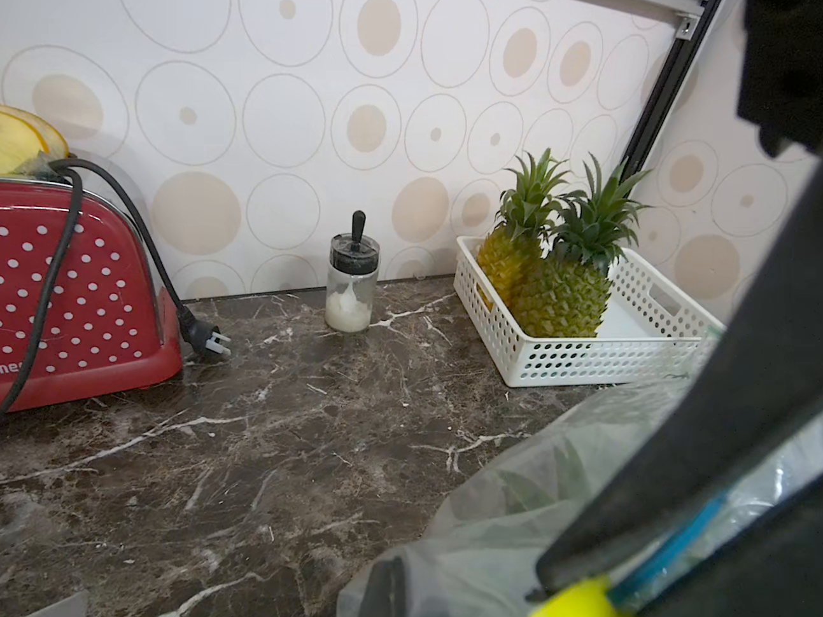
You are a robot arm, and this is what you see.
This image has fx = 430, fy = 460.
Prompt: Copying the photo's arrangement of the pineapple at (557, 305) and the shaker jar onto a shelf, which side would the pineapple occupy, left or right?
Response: Right.

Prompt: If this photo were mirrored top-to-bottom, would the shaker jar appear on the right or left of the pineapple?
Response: Left.

